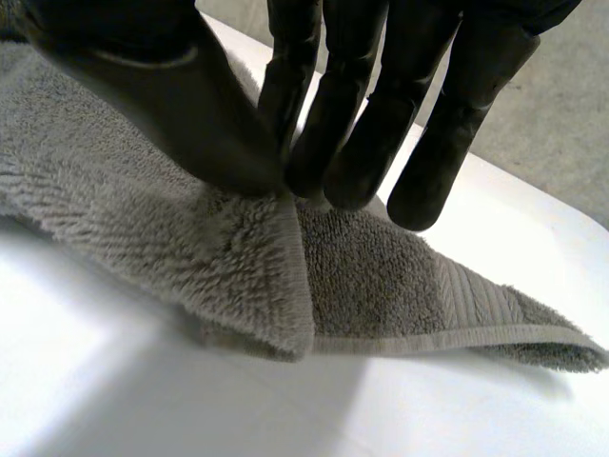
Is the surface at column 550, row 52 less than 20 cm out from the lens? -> nope
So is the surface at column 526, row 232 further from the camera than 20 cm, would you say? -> yep
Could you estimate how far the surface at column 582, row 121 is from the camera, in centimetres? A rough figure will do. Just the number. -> 52
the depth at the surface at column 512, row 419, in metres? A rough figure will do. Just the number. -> 0.18
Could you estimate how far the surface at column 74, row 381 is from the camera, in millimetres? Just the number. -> 125
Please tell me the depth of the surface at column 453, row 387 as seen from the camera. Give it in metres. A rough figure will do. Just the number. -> 0.18
